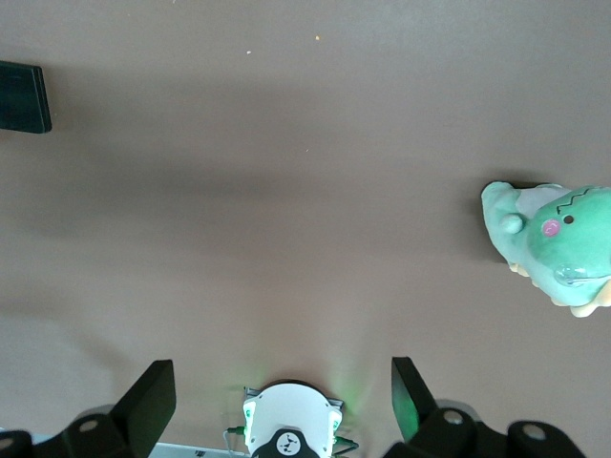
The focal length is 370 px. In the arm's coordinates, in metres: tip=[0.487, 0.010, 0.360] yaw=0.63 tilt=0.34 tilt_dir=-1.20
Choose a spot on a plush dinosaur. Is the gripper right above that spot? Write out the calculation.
Plush dinosaur: at (550, 229)
Spot straight below the gripper: (320, 158)
Gap right in the picture ≈ 0.234 m
Gap up in the picture ≈ -0.033 m
Picture right, in the arm's axes = (cos(yaw), sin(yaw)) = (cos(0.63), sin(0.63)) = (0.808, 0.589)
Picture up, in the arm's axes = (-sin(yaw), cos(yaw)) = (-0.589, 0.808)
Move = gap right · picture right + gap up · picture up = 0.234 · (0.808, 0.589) + (-0.033) · (-0.589, 0.808) = (0.209, 0.111) m
Target = tip + move = (0.487, 0.010) + (0.209, 0.111) = (0.696, 0.121) m
Length of the move = √(0.209² + 0.111²) = 0.237 m
Lined up (within 0.02 m)? 0.237 ≥ 0.02, so no
